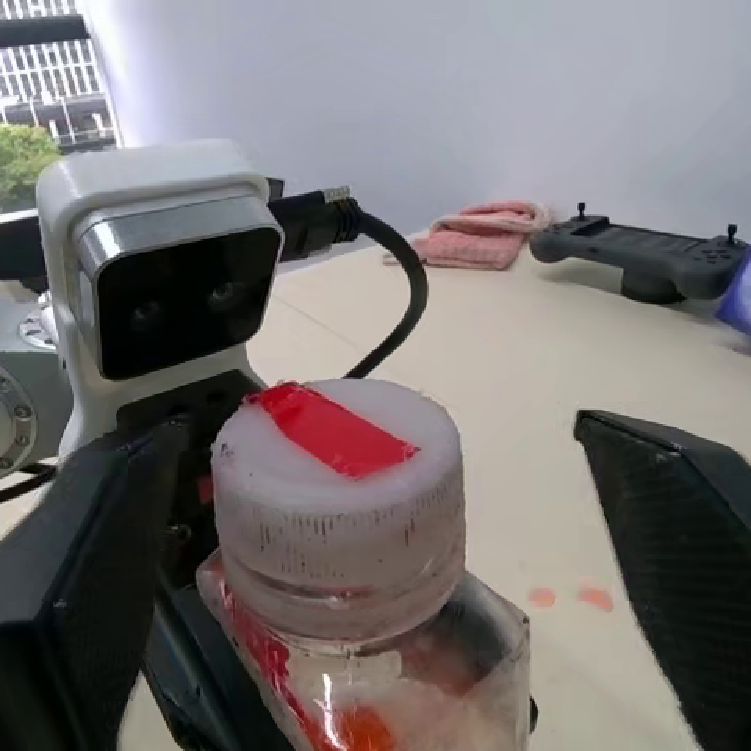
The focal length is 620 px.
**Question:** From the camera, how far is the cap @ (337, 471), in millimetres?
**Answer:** The cap @ (337, 471) has a depth from the camera of 94 millimetres.

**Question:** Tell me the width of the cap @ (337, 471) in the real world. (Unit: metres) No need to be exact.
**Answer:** The breadth of the cap @ (337, 471) is about 0.04 metres.

